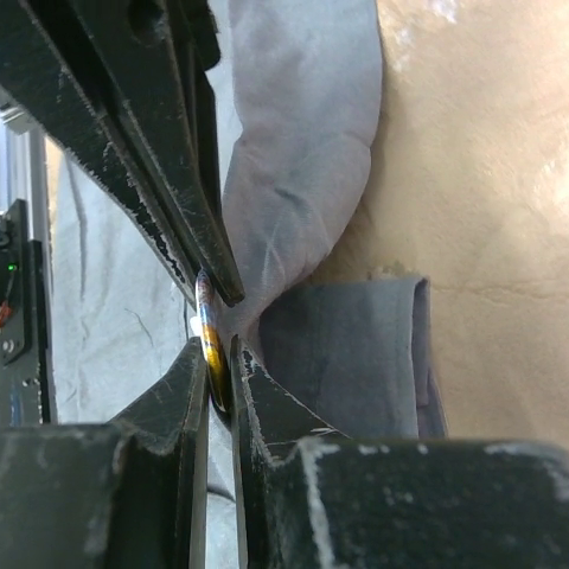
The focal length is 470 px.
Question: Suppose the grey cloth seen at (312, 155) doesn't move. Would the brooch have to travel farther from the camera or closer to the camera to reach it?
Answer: farther

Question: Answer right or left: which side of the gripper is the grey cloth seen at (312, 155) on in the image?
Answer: right

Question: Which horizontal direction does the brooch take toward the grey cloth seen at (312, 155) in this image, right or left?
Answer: right

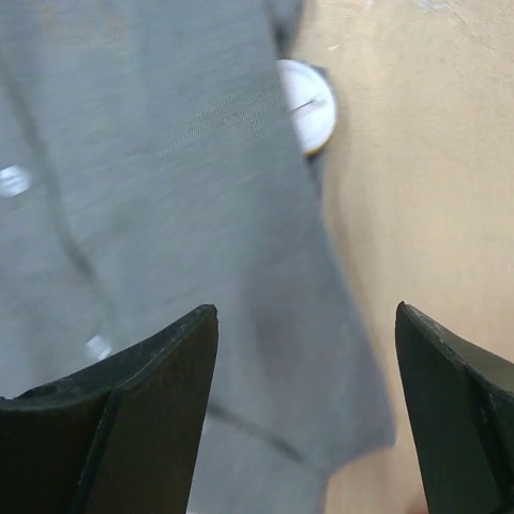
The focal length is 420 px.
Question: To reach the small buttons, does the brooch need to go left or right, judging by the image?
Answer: left

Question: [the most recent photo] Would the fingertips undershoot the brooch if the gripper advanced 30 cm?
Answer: no

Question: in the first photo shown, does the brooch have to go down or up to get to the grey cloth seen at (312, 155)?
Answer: up

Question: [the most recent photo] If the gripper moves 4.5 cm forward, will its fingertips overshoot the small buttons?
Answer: no

